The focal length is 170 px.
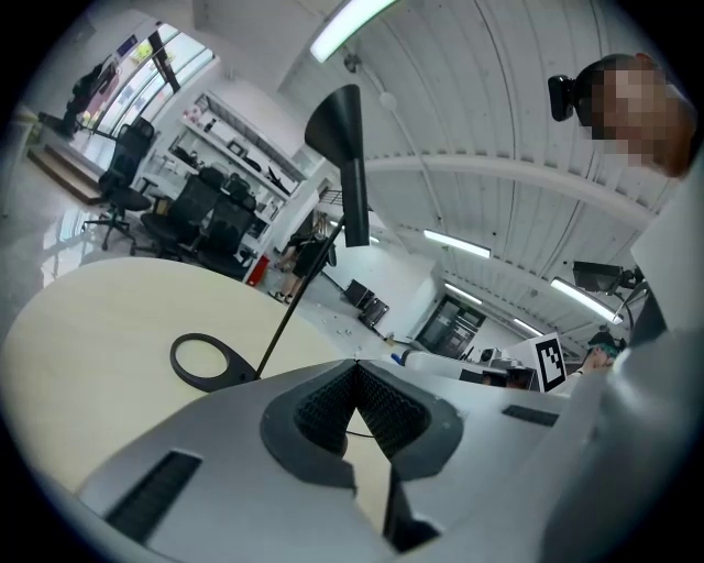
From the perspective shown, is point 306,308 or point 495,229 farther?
point 306,308

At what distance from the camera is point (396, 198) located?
10.348ft

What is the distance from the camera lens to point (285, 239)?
14.891ft

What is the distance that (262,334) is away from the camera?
0.49m

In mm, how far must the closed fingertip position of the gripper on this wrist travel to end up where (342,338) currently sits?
3023

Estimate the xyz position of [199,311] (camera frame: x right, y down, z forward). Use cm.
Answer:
(-43.1, 8.8, 36.3)

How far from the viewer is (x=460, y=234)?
109.63 inches

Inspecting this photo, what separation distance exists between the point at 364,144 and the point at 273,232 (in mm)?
2030

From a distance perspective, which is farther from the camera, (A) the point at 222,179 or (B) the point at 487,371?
(A) the point at 222,179

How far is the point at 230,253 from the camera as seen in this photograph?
64.54 inches

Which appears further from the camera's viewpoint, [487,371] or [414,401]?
[487,371]

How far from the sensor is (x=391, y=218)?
4.02 m

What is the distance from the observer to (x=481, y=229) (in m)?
2.23

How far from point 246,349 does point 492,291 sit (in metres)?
5.24

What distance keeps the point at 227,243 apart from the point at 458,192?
3.03 metres

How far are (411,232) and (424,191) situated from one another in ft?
5.13

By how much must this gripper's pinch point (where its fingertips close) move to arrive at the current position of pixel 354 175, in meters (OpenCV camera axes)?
(-0.006, -0.232, 0.144)

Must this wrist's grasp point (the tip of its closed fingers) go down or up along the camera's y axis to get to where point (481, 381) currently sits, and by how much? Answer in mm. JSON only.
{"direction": "down", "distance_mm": 39}

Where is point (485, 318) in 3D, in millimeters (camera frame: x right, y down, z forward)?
(4407, 1268, 4606)

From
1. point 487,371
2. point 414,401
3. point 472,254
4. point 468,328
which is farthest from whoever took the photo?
point 468,328

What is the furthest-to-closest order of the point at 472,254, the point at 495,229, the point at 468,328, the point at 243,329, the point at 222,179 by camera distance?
1. the point at 468,328
2. the point at 472,254
3. the point at 495,229
4. the point at 222,179
5. the point at 243,329

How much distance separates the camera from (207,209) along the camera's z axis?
4.422 ft

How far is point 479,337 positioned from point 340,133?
6.36 meters

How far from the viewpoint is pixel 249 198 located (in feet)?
5.36

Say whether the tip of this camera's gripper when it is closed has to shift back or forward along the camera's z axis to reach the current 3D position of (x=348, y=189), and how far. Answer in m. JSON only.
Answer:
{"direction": "forward", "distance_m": 0.147}

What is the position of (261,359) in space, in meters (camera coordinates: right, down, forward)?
(-0.249, 0.213, 0.391)

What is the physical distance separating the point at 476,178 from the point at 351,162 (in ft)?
7.26
